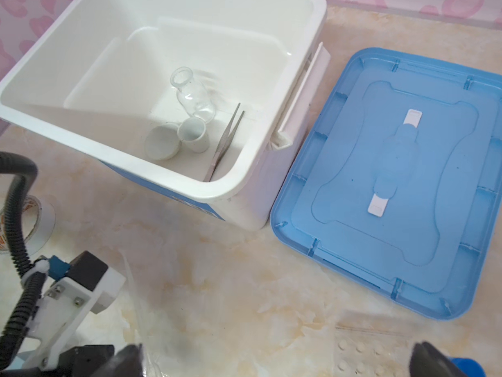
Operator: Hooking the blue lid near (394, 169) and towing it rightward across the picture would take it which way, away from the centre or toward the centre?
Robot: Away from the centre.
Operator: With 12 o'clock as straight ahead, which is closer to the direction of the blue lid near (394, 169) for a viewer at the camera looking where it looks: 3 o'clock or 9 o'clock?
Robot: 3 o'clock.
